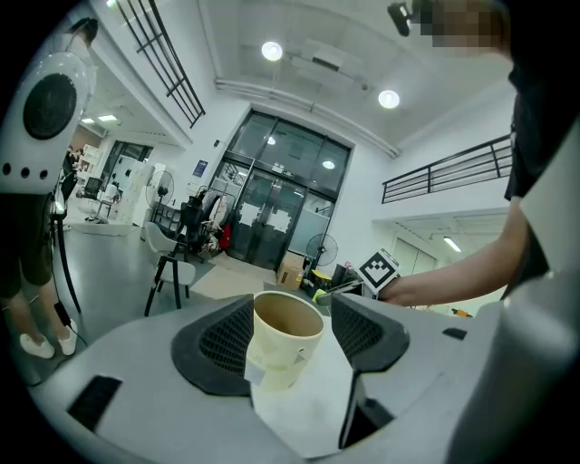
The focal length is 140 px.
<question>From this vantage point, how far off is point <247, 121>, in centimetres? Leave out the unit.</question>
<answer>357.0</answer>
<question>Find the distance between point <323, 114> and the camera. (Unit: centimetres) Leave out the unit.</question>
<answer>334.1</answer>
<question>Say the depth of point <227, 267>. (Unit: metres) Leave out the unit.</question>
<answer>2.661</answer>
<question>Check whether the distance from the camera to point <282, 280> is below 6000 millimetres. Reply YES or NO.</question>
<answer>YES</answer>
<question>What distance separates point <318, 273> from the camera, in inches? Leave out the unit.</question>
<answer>116.2</answer>
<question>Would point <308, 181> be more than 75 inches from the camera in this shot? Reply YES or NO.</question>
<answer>YES</answer>
